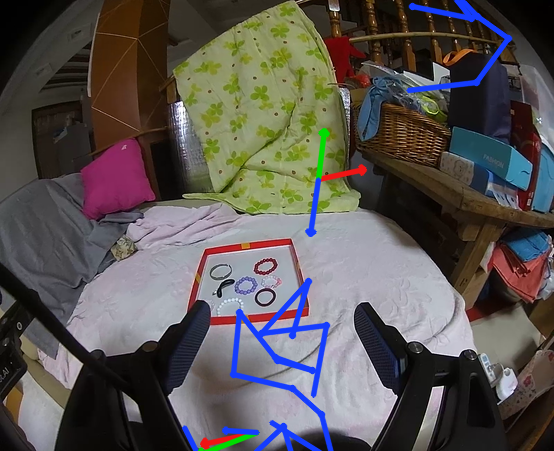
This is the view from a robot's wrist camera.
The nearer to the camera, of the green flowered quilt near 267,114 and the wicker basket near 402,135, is the wicker basket.
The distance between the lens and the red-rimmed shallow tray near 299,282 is 51.8cm.
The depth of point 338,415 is 25.6cm.
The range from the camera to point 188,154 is 108.2cm.
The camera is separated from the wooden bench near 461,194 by 37.4cm.
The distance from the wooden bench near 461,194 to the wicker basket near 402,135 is 38.4cm.
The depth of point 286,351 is 36.7cm.
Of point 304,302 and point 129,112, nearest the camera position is point 304,302.
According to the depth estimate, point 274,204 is 92.1cm from the camera.
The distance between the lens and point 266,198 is 95.4cm.
